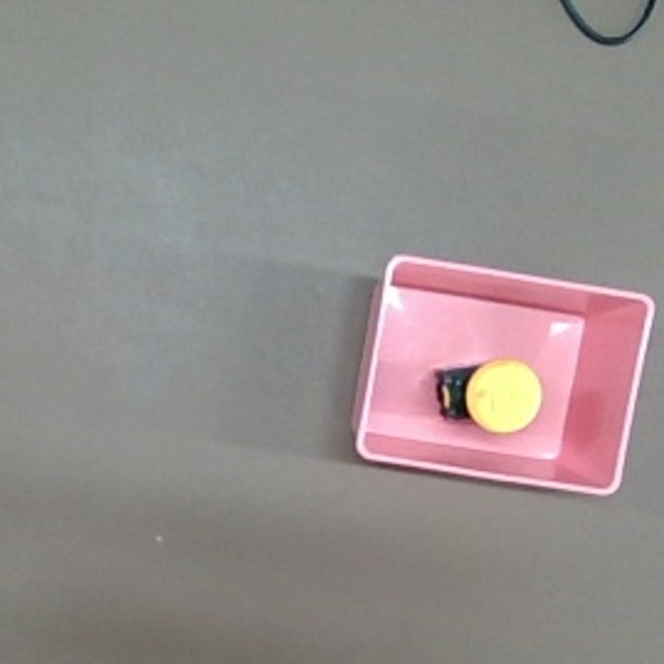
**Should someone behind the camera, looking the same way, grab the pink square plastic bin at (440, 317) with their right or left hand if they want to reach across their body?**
left

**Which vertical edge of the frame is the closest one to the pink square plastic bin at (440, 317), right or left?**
right

